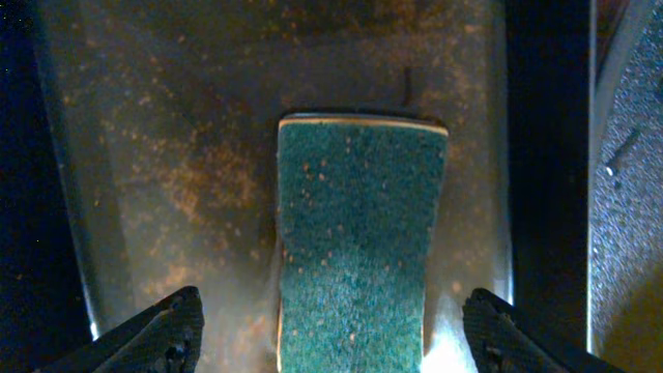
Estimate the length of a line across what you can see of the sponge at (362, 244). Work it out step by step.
True span ~ 4.6 cm
Opposite edges: (283, 244), (429, 244)
Span in pixels = 429 - 283 = 146 px
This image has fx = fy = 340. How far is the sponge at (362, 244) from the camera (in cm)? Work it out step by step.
Depth = focal length * true span / span in pixels = 340 * 4.6 / 146 = 10.7 cm
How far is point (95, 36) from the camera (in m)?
0.12
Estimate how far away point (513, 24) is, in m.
0.12
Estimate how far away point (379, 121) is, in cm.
10.2
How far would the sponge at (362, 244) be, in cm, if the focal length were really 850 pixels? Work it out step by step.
Depth = focal length * true span / span in pixels = 850 * 4.6 / 146 = 26.8 cm
